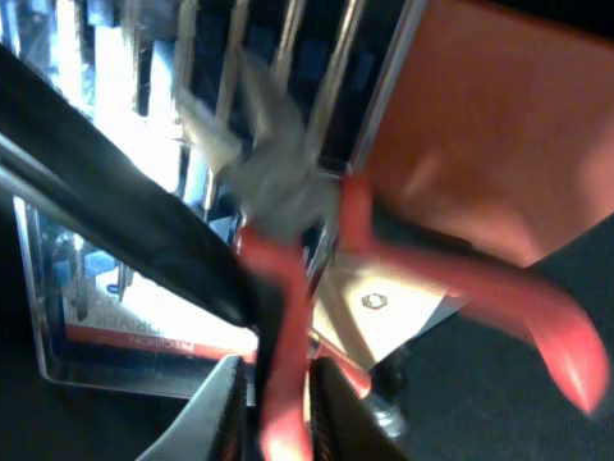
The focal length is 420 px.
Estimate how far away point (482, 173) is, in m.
0.094
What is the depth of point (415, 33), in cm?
8.1
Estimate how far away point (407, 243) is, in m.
0.101
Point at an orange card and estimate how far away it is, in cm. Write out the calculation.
Pixel: (508, 142)
Edge pixels: (494, 254), (568, 33)
Apparent span = √((568 − 494)² + (254 − 33)²) = 233 px
Real span ≈ 5.1 cm
Depth = focal length × real span / apparent span = 420 × 5.1 / 233 = 9.2 cm
